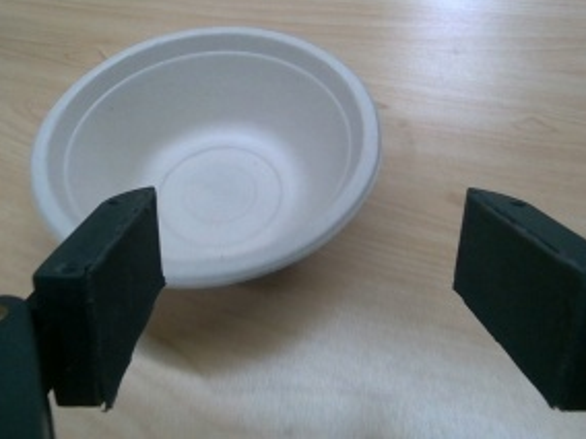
Input: What distance is the bowl from the camera at (metres)? Answer in a sentence.
Output: Judging by eye, the bowl is 0.222 m from the camera.
Input: Give me the width of the bowl, please. (Unit: metres) Tell me briefly.
Output: Measured across, the bowl comes to 0.129 m.
